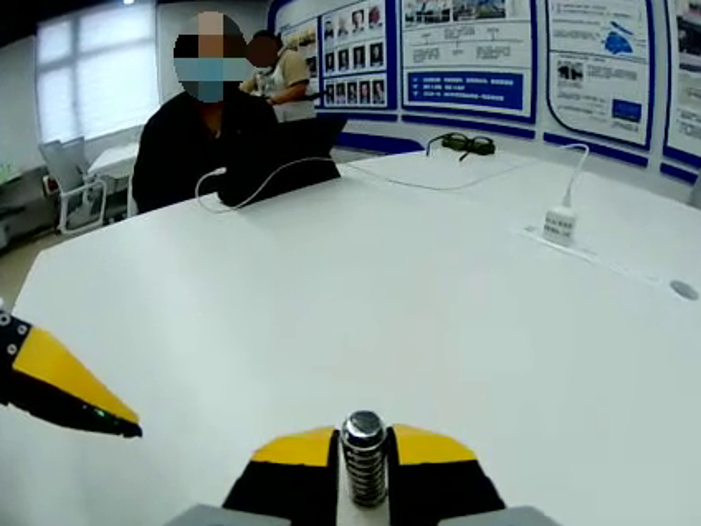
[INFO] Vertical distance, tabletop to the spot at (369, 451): 50 mm
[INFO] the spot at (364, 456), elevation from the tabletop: 47 mm
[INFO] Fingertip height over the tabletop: 39 mm
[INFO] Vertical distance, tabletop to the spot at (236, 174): 49 mm
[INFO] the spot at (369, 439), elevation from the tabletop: 55 mm
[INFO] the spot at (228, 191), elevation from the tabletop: 24 mm
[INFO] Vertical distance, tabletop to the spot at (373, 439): 54 mm
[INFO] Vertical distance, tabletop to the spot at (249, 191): 17 mm
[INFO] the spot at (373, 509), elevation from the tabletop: 0 mm
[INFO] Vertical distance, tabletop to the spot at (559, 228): 22 mm
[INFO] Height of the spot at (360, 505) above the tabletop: 0 mm
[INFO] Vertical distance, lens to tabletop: 151 mm
